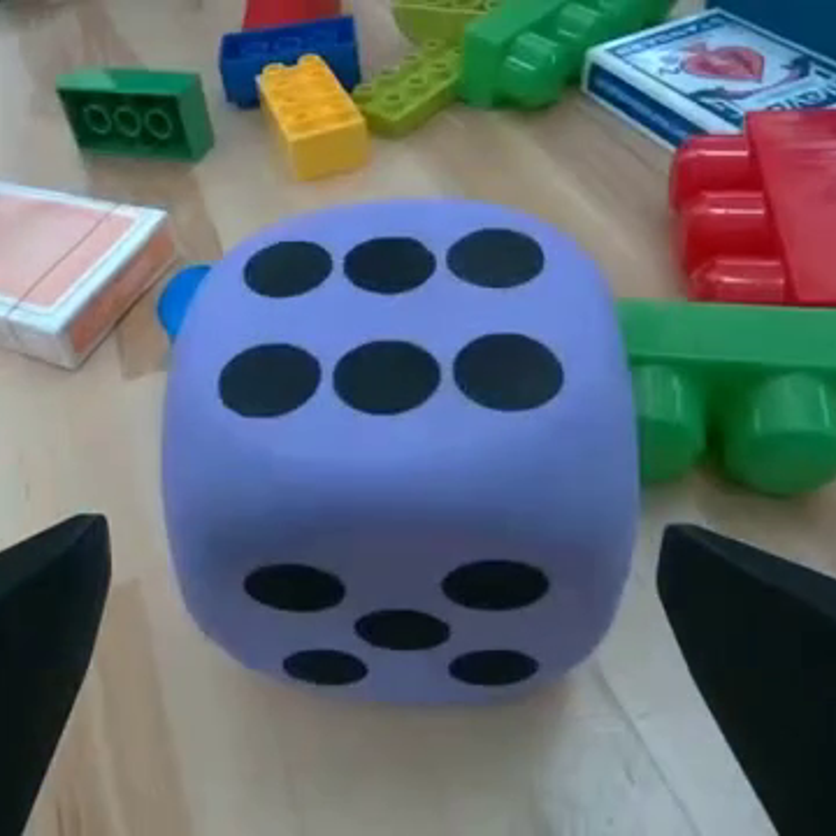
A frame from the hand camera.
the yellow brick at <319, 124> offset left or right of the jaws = Left by 0.010 m
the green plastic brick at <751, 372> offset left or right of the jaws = Right by 0.093 m
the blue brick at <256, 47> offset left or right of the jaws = Left by 0.039 m
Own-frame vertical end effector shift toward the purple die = Up
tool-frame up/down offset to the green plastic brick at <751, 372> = Up by 0.003 m
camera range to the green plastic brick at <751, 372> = 0.179 m
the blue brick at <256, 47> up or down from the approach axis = Up
